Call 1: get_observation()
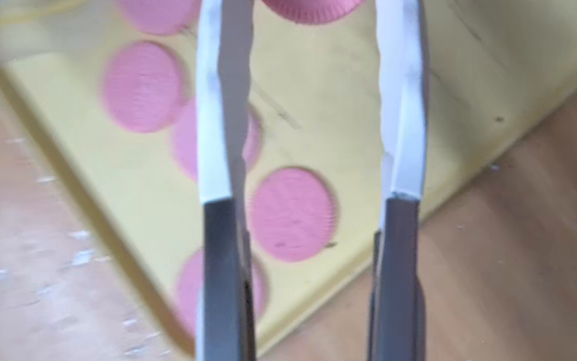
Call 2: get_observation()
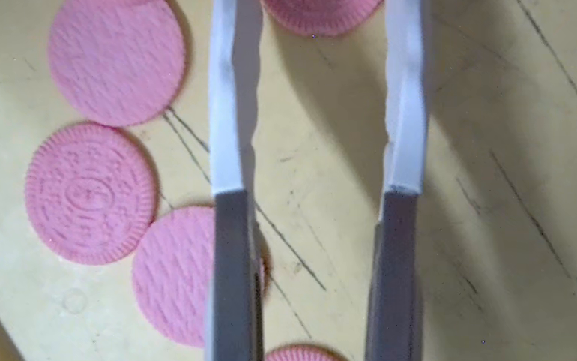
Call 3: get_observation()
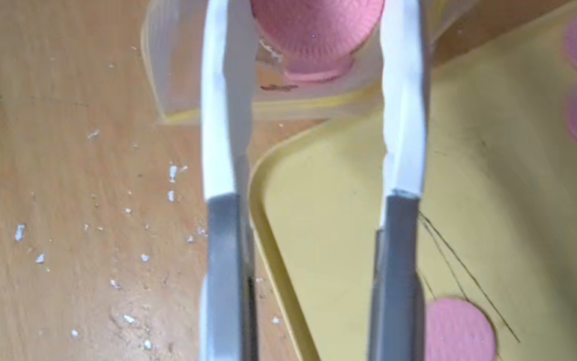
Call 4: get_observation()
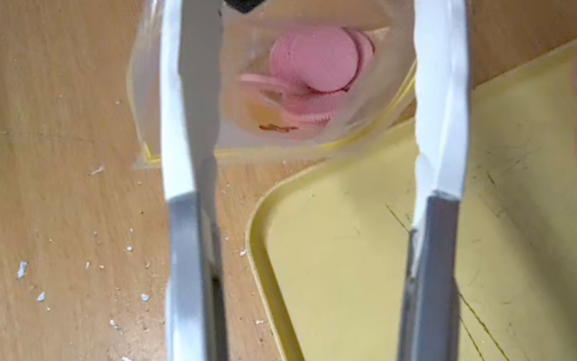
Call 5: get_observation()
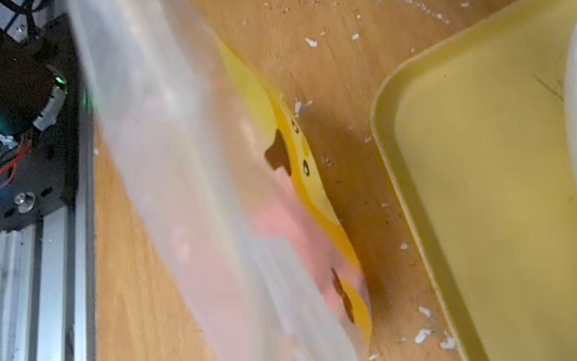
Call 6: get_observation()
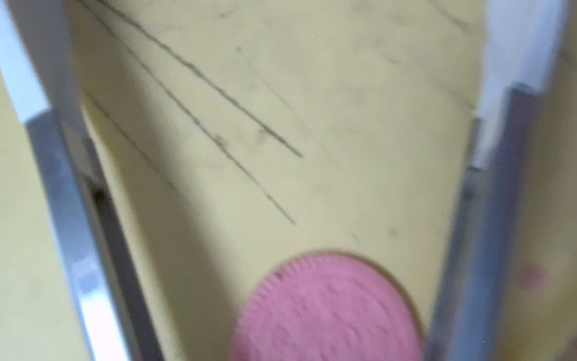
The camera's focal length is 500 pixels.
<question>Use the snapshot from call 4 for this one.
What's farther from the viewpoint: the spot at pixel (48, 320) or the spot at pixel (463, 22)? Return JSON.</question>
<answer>{"answer": "spot at pixel (48, 320)"}</answer>
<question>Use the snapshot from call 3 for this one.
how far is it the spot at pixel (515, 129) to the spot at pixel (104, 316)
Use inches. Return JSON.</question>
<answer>{"answer_in": 10.4}</answer>
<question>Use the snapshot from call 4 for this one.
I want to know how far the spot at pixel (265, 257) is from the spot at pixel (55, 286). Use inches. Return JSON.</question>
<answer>{"answer_in": 5.5}</answer>
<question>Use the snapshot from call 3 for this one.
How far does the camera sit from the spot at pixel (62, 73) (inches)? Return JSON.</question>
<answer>{"answer_in": 14.7}</answer>
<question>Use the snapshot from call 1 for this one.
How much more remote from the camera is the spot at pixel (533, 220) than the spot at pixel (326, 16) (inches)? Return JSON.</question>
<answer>{"answer_in": 4.3}</answer>
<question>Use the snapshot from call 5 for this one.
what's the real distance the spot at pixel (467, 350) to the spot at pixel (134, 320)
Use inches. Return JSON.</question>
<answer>{"answer_in": 7.4}</answer>
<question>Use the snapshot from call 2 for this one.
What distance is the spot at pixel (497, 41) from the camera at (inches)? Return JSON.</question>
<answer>{"answer_in": 6.2}</answer>
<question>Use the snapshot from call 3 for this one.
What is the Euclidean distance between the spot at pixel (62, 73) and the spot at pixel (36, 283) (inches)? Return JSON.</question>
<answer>{"answer_in": 5.6}</answer>
